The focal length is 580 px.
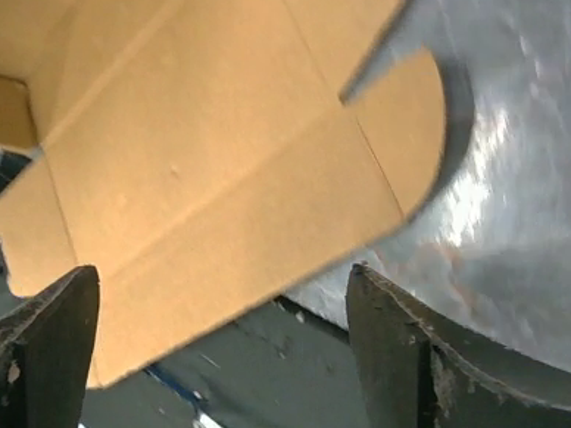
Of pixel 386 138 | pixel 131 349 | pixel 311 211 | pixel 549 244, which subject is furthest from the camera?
pixel 131 349

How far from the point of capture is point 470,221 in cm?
18.7

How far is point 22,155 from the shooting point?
13.25 inches

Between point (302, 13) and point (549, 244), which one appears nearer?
point (549, 244)

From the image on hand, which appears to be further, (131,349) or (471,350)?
(131,349)

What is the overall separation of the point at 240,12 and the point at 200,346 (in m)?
0.145

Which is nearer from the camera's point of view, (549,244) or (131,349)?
(549,244)

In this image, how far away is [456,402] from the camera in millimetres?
87

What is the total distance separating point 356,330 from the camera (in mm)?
151

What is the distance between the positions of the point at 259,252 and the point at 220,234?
2.2 centimetres

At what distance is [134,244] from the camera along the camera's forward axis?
276 millimetres

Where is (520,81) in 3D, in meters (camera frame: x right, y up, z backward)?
(0.070, 0.040, -0.178)

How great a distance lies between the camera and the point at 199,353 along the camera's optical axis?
0.252 meters

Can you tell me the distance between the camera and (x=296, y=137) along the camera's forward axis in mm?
224

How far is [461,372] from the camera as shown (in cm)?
8.6

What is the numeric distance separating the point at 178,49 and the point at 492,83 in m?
0.141

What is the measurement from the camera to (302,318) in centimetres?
22.2

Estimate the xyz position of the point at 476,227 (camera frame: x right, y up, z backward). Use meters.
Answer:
(0.059, -0.004, -0.186)

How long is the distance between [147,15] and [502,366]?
24.1 cm

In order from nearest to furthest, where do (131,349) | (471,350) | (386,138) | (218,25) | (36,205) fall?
(471,350) < (386,138) < (218,25) < (131,349) < (36,205)

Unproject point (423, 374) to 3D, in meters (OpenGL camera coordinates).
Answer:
(0.023, -0.028, -0.101)

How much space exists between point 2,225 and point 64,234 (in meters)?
0.056

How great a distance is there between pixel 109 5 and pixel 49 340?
22.9 cm
